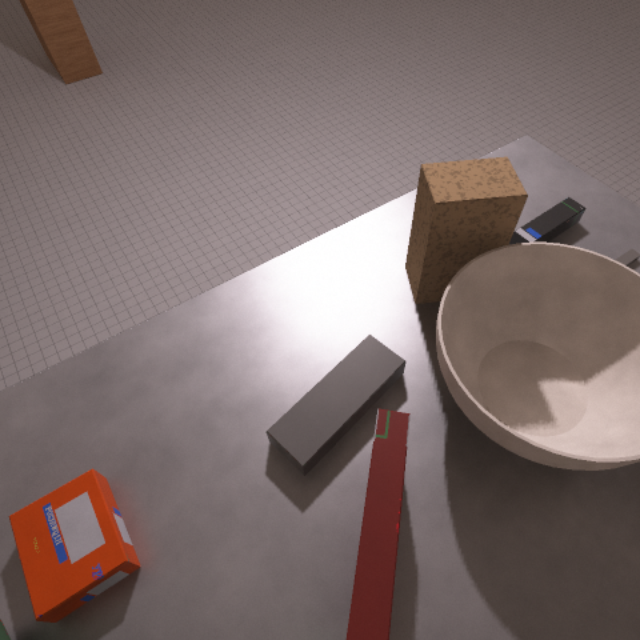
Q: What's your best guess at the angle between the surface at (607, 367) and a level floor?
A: 45 degrees
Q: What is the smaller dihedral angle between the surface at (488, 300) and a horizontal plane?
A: 55 degrees
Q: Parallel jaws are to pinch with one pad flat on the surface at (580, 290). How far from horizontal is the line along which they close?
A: 24 degrees
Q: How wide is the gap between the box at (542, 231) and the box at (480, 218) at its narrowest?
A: 1.7 inches
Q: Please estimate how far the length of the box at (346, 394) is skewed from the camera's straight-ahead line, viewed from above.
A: 48 degrees
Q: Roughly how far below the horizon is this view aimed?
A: 55 degrees
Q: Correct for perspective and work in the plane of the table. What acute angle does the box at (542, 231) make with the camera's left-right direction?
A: 35 degrees
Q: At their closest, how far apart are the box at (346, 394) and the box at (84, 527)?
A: 4.3 inches
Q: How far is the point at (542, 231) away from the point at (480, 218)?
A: 5.5 inches
